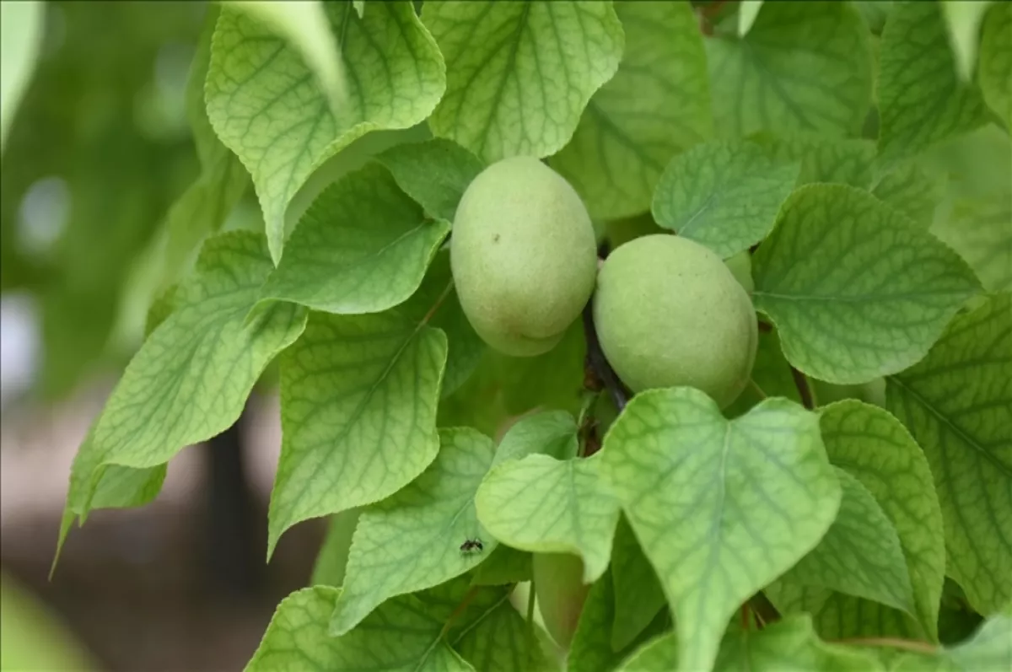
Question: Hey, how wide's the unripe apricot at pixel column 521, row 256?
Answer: From the image, the width of the unripe apricot at pixel column 521, row 256 is estimated at 3.1 centimeters.

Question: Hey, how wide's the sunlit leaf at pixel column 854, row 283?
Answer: From the image, the width of the sunlit leaf at pixel column 854, row 283 is estimated at 4.3 centimeters.

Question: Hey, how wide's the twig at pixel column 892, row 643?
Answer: From the image, the width of the twig at pixel column 892, row 643 is estimated at 0.2 centimeters.

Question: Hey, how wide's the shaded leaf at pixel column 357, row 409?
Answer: From the image, the width of the shaded leaf at pixel column 357, row 409 is estimated at 3.9 centimeters.

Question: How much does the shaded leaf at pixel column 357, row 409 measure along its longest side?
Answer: Physically, the shaded leaf at pixel column 357, row 409 is about 6.9 centimeters in length.

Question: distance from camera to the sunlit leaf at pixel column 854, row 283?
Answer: From the lens, the sunlit leaf at pixel column 854, row 283 is about 38.8 centimeters away.

